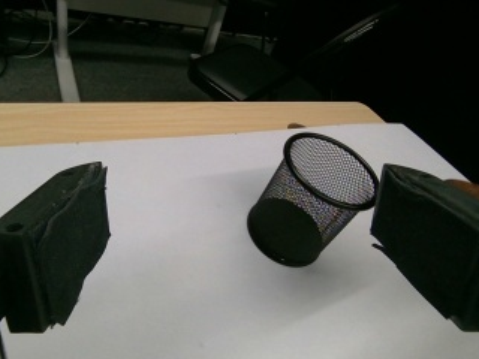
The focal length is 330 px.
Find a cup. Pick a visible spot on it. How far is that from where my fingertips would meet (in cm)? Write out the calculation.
Where the fingertips would meet: pixel (248, 185), depth ≈ 11.2 cm
Cup: pixel (313, 199), depth ≈ 25.6 cm
Ahead = object depth - fingertip depth = 25.6 - 11.2 = 14.4 cm
Right of the fingertips ≈ 6.4 cm
Down from the fingertips ≈ 1.4 cm
Total distance = sqrt(ahead^2 + right^2 + down^2) = sqrt(14.4^2 + 6.4^2 + 1.4^2) = 15.8 cm
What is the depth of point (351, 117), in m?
0.633
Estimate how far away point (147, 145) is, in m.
0.374
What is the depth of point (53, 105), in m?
0.401
